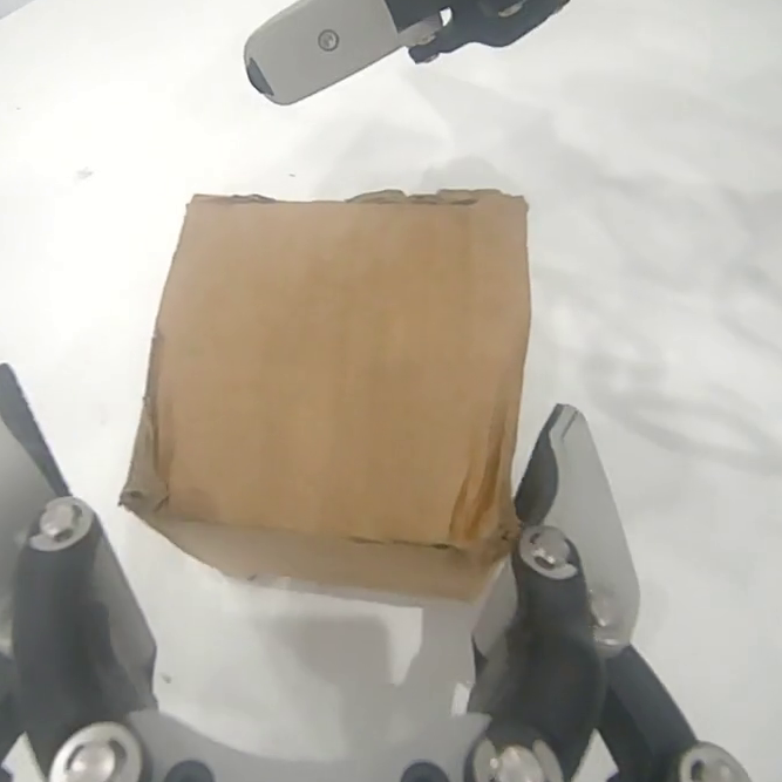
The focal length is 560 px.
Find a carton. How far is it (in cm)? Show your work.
Position in the image: (338, 393)
Edge pixels: (146, 375), (519, 399)
Size in the image = √((519 - 146)² + (399 - 375)²) = 374 px
Real size ≈ 7.5 cm
Depth = focal length · real size / size in the image = 560 · 7.5 / 374 = 11.2 cm
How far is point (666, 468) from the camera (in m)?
0.177
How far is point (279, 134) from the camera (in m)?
0.269
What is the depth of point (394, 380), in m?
0.109
